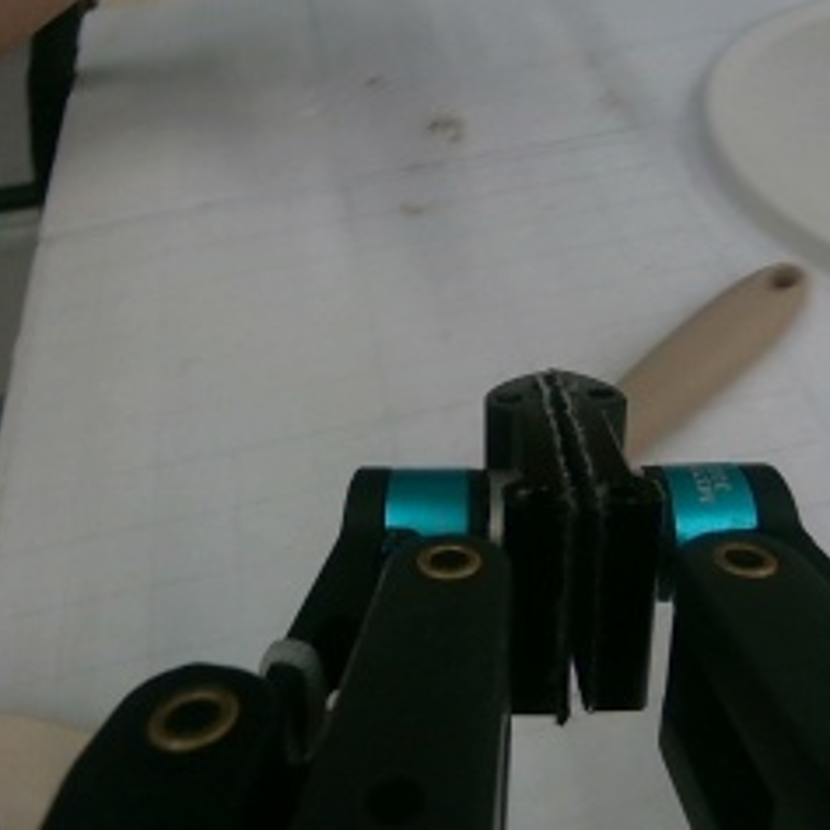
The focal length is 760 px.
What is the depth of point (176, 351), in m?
0.26
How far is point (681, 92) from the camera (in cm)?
33.5
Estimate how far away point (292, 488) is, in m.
0.22
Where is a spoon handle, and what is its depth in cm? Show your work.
Position in the image: (716, 341)
Edges: (683, 326), (731, 382)
Span in pixels = sqrt((731 - 683)**2 + (382 - 326)**2) = 74 px
Real span ~ 2.2 cm
Distance from the camera = focal length * real span / span in pixels = 760 * 2.2 / 74 = 22.6 cm
